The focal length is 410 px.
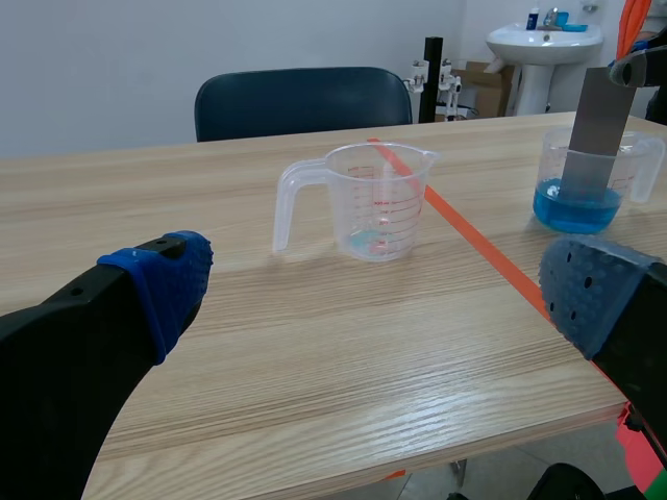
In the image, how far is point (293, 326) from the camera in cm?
30.3

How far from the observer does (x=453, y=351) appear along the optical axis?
0.281 meters

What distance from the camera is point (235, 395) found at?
0.251 metres

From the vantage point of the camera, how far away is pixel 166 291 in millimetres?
93

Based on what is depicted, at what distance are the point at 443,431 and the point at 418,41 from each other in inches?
87.60

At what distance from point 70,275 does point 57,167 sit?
314mm

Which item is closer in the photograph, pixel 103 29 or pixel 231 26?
pixel 103 29

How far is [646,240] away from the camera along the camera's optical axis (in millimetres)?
403

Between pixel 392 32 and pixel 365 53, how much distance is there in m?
0.177

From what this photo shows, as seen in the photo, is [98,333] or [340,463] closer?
[98,333]

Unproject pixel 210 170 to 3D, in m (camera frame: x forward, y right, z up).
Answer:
(0.563, -0.175, 0.120)

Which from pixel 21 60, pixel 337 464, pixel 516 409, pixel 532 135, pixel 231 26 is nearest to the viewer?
pixel 337 464

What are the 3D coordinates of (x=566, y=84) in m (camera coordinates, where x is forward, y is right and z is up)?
(2.511, 1.418, 1.070)

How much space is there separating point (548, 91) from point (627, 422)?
2.791 metres

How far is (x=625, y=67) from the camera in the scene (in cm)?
32.5

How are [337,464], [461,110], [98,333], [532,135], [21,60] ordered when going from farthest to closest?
[461,110] → [21,60] → [532,135] → [337,464] → [98,333]

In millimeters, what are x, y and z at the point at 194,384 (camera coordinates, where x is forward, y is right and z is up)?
(257, -90, -81)

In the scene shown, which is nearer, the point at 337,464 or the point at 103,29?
the point at 337,464

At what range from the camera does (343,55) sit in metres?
1.901

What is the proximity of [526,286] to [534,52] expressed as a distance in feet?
7.801

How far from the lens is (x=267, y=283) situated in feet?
1.137

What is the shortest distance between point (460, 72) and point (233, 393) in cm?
279.0

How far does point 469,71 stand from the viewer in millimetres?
2568
